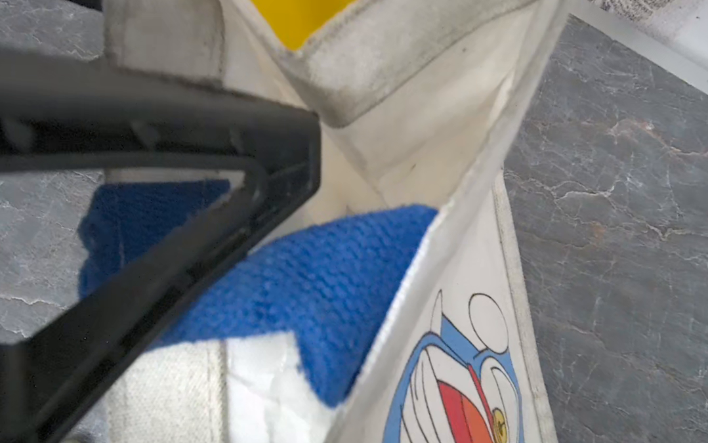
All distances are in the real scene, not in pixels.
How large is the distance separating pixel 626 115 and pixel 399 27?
1.068 ft

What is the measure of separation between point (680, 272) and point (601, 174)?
8.3 centimetres

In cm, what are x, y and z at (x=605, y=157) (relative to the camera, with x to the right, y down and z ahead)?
(18.8, -4.3, 34.7)

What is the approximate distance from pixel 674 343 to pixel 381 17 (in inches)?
12.32

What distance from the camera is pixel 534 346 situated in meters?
0.295

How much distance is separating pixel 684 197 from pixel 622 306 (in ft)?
0.309

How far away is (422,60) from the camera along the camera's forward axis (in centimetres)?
11.0

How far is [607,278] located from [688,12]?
0.217 metres

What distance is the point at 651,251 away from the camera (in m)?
0.322

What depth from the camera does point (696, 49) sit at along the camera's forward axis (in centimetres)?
38.3

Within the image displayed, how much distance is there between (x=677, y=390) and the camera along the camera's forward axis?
0.953ft

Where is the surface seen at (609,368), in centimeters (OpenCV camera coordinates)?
(17.1, 9.3, 29.5)

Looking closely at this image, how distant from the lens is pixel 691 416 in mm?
285

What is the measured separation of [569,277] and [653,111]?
147mm

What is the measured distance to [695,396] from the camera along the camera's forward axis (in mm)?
289

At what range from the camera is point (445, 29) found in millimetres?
107

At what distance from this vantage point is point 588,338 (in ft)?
0.990

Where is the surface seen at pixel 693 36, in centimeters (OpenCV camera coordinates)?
(27.4, -13.7, 38.5)
